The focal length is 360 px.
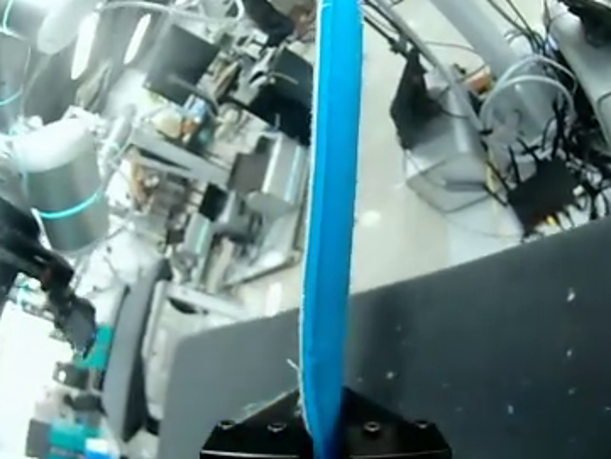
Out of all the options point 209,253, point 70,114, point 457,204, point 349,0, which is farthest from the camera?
point 209,253

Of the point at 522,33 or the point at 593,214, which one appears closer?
the point at 593,214

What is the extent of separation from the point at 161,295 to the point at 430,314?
1.192 m

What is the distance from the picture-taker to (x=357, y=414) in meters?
0.085

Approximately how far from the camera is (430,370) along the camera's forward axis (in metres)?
0.195

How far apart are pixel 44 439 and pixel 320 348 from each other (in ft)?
7.020

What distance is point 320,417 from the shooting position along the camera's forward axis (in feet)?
0.253

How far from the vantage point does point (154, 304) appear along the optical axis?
120.6 cm

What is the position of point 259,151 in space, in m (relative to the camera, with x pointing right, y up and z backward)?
(-0.268, 0.458, -2.059)

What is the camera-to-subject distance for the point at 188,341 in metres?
0.604

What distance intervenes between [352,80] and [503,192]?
965mm

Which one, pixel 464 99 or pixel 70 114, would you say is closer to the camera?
pixel 464 99

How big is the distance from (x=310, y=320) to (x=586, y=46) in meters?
0.970

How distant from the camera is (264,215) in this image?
2133 millimetres

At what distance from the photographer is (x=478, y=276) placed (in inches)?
7.74

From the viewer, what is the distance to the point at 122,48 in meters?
4.388

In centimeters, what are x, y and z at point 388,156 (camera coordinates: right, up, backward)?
(38.4, 34.5, -162.6)

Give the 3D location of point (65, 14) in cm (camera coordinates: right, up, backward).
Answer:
(-30.6, 28.2, -31.6)

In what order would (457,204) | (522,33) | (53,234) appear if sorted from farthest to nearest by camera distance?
(457,204), (522,33), (53,234)

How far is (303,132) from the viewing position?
218.0cm

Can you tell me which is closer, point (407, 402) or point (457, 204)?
point (407, 402)

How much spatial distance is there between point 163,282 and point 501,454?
4.199ft

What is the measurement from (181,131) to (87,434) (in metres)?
1.984
